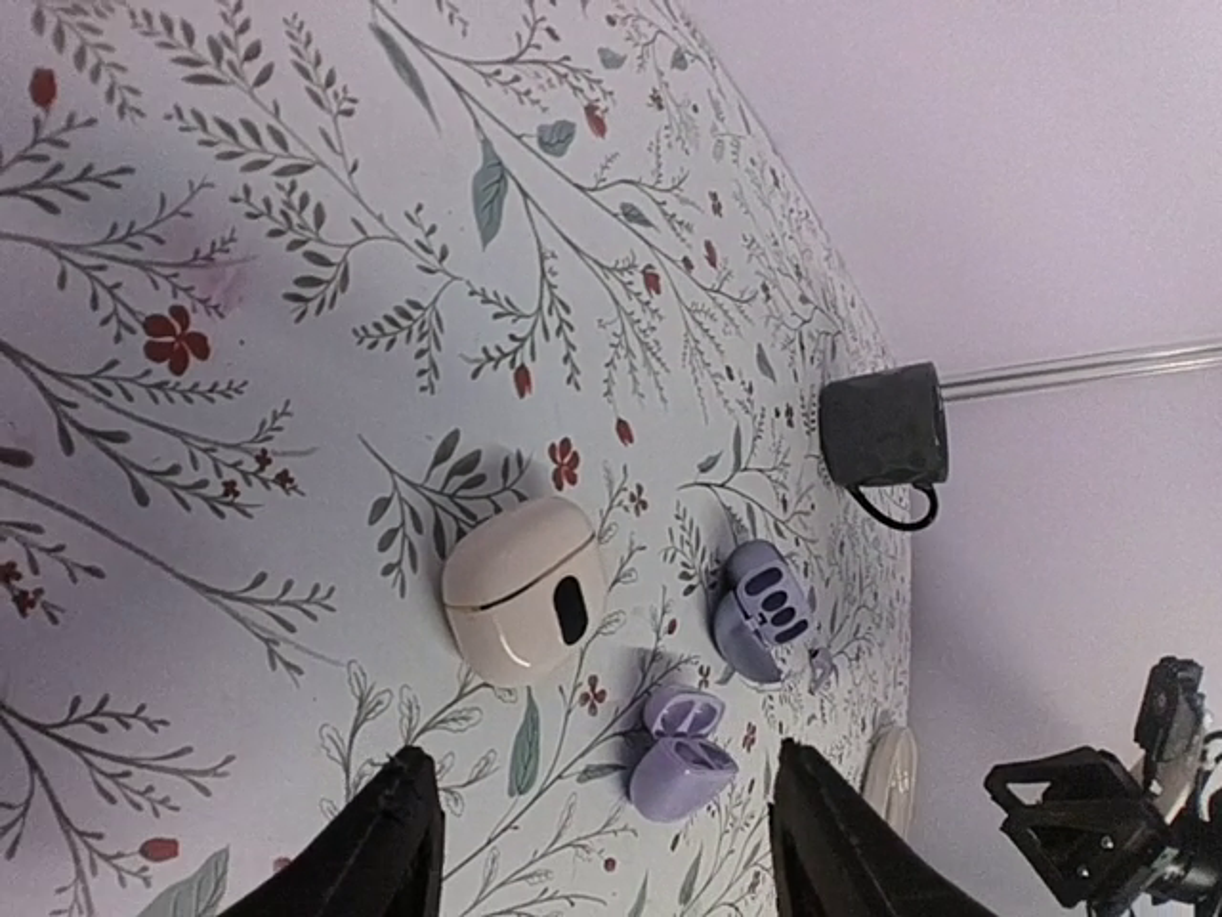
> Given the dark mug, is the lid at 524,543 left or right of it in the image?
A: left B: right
A
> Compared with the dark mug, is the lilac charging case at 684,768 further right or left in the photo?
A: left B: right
A
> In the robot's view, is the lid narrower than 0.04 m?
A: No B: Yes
B
